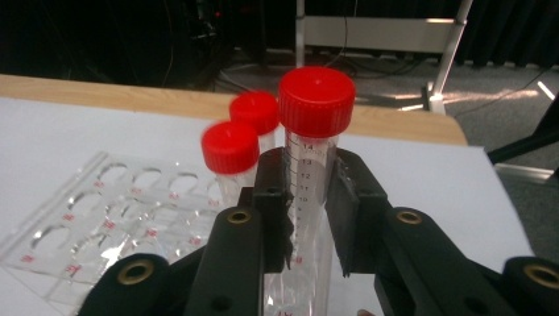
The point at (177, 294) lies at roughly 62 mm from the camera.
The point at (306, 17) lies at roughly 1484 mm from the camera.
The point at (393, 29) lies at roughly 1395 mm from the camera.
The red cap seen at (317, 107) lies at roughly 59 mm from the camera.
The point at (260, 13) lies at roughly 1447 mm from the camera.
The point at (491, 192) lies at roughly 239 mm from the camera.
